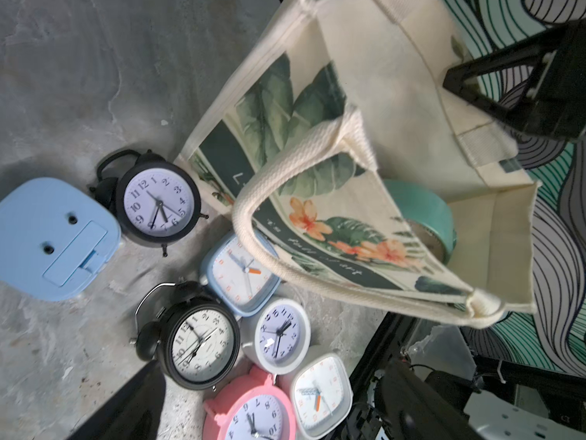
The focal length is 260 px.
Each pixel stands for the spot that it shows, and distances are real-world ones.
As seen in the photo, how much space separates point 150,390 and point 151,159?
10.55 inches

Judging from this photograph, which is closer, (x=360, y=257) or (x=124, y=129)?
(x=360, y=257)

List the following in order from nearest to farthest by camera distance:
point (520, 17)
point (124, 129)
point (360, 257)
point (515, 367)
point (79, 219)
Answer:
point (360, 257) → point (79, 219) → point (124, 129) → point (520, 17) → point (515, 367)

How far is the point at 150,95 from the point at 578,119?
403 mm

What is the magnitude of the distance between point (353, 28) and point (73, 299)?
0.357 metres

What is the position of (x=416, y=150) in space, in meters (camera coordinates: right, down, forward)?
(0.131, -0.070, 0.291)

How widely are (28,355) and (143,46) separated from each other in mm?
343

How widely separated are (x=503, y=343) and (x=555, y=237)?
28.6cm

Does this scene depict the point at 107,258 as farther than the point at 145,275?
No

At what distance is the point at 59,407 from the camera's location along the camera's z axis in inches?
8.96

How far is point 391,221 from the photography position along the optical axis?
0.505ft

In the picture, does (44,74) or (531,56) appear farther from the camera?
(44,74)

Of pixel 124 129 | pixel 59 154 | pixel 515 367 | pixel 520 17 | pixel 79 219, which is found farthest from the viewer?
pixel 515 367

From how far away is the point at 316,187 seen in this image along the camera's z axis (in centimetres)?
17.3

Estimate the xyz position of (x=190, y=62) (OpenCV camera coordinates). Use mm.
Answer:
(-144, -207, 357)

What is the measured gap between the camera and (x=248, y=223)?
0.740ft

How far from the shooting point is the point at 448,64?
0.251 meters

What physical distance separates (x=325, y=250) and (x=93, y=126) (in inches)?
11.25

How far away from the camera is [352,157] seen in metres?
0.138

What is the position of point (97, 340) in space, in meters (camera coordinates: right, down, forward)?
(-0.200, 0.115, 0.252)

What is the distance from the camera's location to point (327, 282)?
0.264m

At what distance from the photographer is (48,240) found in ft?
0.703

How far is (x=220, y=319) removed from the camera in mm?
298
